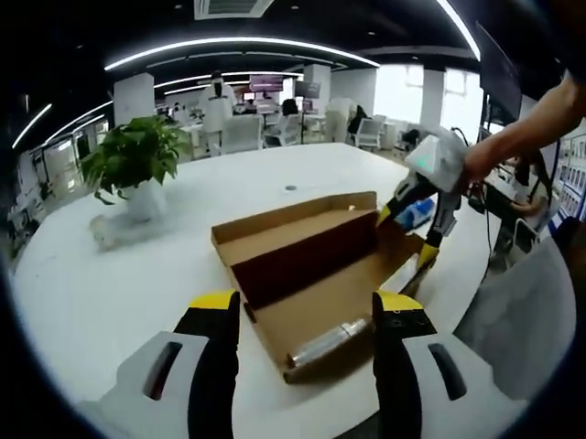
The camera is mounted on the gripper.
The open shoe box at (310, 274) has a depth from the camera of 0.320 m.
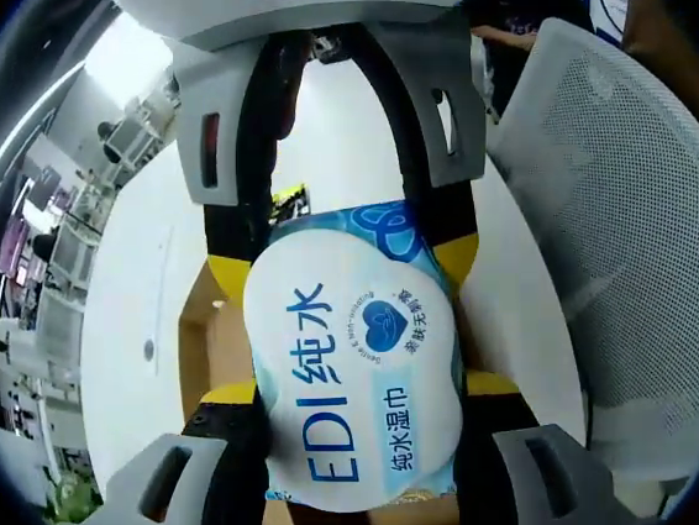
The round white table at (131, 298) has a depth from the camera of 0.426 m.
